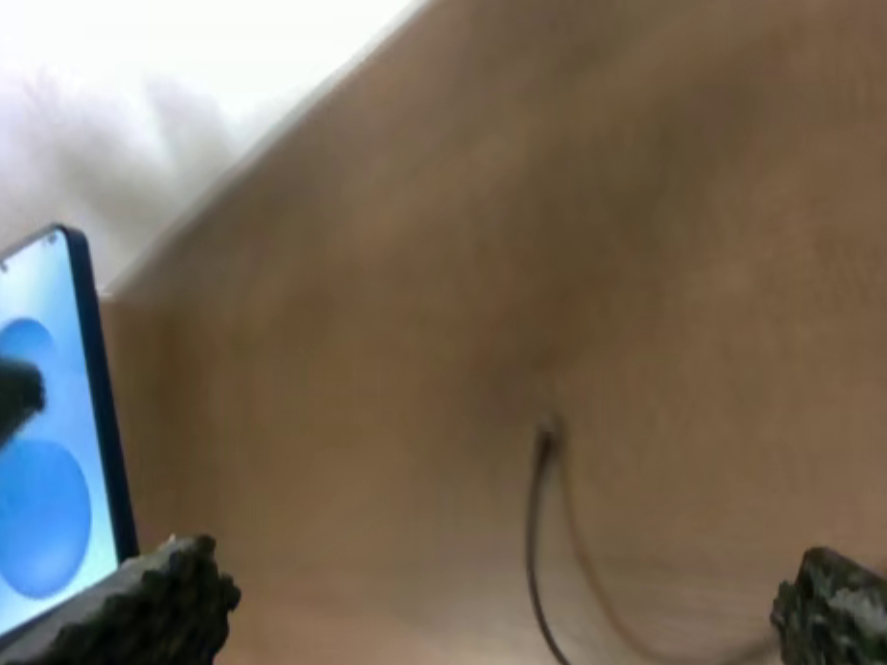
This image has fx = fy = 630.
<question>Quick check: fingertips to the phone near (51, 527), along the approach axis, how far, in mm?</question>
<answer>99 mm</answer>
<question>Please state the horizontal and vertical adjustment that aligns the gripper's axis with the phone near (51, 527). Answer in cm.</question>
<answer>left: 16 cm, down: 8 cm</answer>
